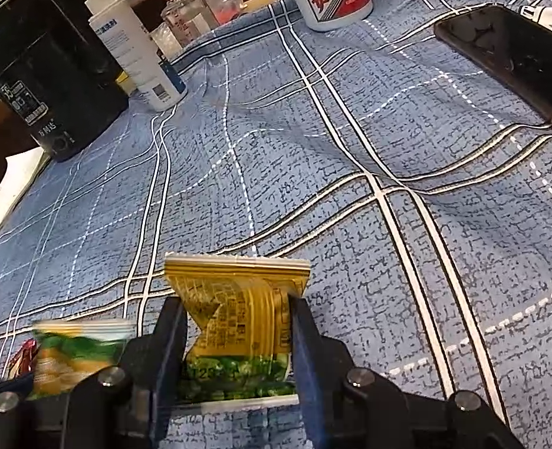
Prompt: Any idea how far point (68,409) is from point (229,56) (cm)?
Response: About 39.2 cm.

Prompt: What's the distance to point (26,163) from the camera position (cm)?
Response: About 48.5 cm.

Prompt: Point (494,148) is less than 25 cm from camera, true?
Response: Yes.

